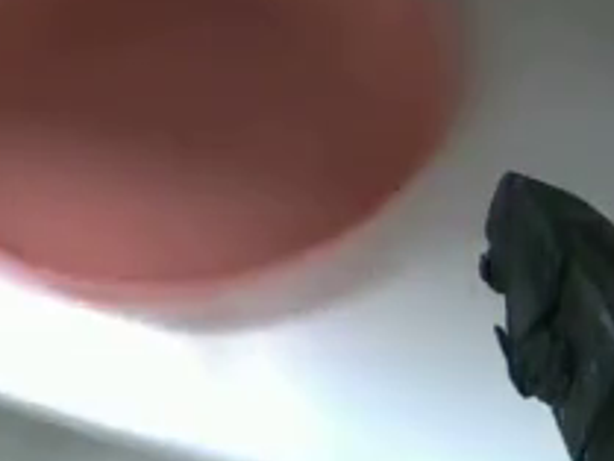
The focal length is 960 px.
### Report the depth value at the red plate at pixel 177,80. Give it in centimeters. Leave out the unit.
25.9

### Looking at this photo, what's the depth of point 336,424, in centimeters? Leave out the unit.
23.0

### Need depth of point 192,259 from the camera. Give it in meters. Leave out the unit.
0.235

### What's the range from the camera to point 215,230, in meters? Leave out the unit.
0.239

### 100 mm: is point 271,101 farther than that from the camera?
Yes

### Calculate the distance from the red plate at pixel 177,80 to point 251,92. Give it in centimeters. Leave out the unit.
2.0

